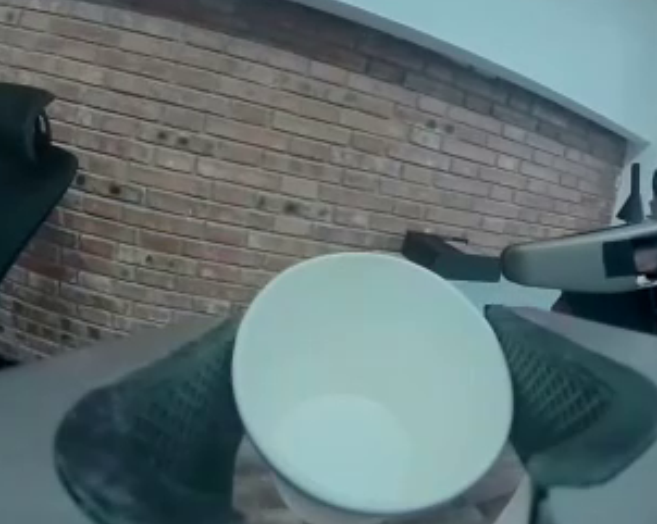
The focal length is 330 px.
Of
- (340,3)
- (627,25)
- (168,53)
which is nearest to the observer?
(340,3)

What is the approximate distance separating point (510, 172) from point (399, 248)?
524mm

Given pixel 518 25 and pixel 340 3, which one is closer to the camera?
pixel 340 3

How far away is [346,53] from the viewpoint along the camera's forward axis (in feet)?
2.745

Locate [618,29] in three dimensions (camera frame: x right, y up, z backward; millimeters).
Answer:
(1244, 891, -827)

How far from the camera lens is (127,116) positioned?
79.7cm

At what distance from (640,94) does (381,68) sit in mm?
1268

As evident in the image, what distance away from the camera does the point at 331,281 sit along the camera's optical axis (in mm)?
101

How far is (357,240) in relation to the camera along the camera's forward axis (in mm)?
1057

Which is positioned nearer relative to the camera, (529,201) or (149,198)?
(149,198)

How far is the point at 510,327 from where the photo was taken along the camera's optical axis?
0.290 feet

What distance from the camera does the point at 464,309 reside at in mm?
93

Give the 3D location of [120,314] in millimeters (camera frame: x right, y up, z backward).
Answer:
(-646, -193, -1000)

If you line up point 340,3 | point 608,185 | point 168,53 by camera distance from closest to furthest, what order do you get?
point 340,3 < point 168,53 < point 608,185

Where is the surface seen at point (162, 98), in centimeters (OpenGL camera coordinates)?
(-48.2, 42.5, -79.7)

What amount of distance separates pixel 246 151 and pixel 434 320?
2.967 feet

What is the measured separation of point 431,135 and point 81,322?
4.258ft

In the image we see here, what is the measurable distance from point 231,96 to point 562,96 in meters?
1.140

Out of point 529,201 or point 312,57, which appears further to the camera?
point 529,201

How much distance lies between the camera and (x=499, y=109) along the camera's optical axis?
0.995 meters

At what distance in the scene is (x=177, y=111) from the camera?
81.9 cm

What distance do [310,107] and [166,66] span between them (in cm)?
43.4

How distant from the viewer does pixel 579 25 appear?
79.3 cm
